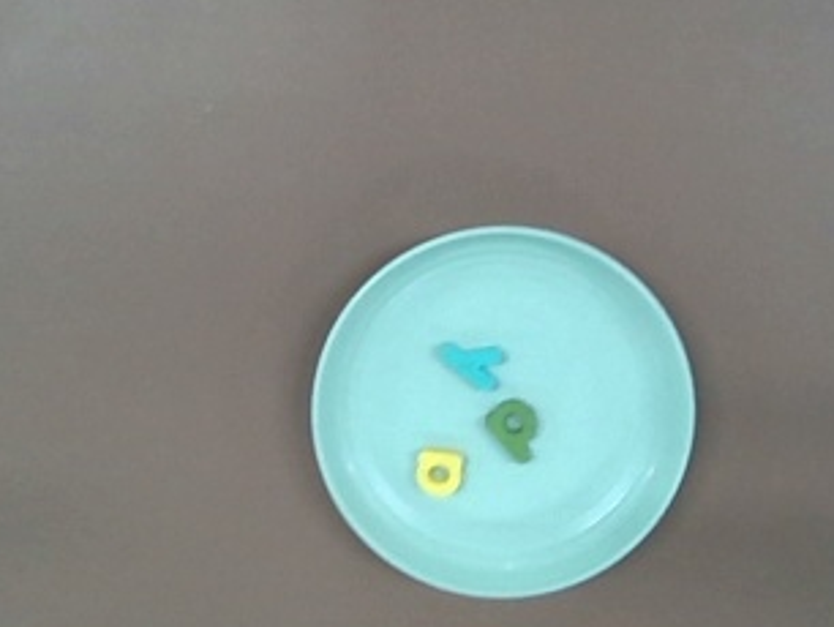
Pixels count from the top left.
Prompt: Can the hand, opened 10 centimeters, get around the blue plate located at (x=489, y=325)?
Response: no

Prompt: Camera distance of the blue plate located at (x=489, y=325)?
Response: approximately 56.4 centimeters

